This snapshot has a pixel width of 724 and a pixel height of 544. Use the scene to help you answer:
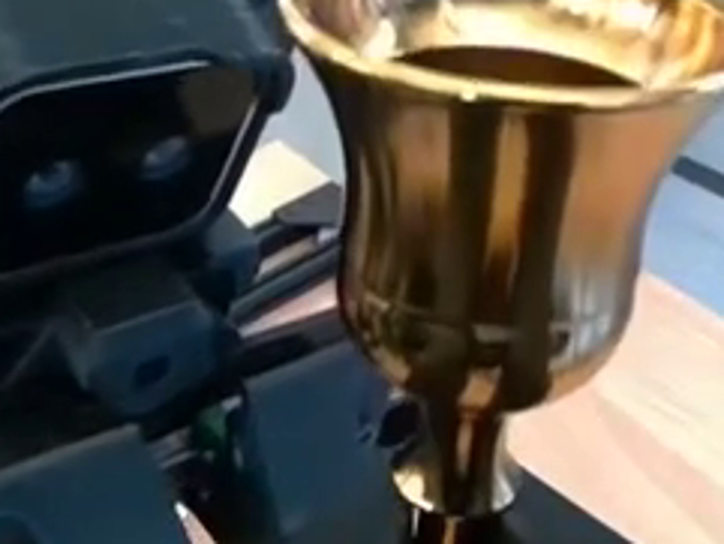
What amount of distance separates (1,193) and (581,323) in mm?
84

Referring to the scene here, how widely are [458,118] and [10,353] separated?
10.3cm

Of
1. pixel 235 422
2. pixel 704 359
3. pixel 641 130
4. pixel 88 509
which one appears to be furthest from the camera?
pixel 704 359

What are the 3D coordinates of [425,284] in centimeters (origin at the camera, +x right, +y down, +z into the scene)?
(0.5, 0.1, 7.7)

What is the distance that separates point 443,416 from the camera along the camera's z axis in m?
0.083

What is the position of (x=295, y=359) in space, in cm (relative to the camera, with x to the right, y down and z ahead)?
(-1.2, 1.5, 17.0)

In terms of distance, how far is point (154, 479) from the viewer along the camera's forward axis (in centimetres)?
13.8

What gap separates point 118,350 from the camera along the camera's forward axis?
14.5 cm

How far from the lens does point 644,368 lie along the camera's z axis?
1.408ft

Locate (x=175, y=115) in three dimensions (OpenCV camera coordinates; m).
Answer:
(-0.026, -0.022, 0.136)

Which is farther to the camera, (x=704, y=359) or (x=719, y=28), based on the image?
(x=704, y=359)

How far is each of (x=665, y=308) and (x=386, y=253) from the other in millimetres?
403

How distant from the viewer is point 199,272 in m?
0.160

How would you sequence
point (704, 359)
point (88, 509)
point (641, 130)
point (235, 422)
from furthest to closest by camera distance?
point (704, 359), point (235, 422), point (88, 509), point (641, 130)

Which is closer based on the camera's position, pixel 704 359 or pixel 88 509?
pixel 88 509

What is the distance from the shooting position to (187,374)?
0.512 ft

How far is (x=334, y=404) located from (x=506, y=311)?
0.086 meters

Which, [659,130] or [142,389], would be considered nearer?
[659,130]

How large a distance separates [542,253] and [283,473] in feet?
0.291

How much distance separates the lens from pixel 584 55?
91mm

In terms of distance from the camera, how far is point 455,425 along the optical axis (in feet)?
0.275

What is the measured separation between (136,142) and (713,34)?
8.0 centimetres

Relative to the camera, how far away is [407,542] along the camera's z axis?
85mm
